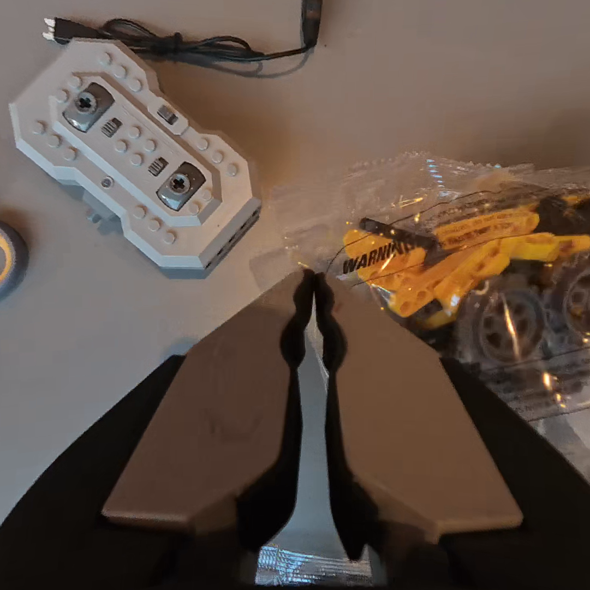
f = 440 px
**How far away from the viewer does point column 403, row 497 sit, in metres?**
approx. 0.065 m

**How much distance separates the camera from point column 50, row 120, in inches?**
approx. 7.6 in

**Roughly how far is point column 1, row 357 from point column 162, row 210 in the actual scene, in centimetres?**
approx. 10.9 cm

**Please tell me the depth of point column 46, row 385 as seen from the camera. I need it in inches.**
approx. 8.5 in

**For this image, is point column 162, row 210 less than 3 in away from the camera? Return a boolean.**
false

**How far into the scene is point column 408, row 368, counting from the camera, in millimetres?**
approx. 90 mm

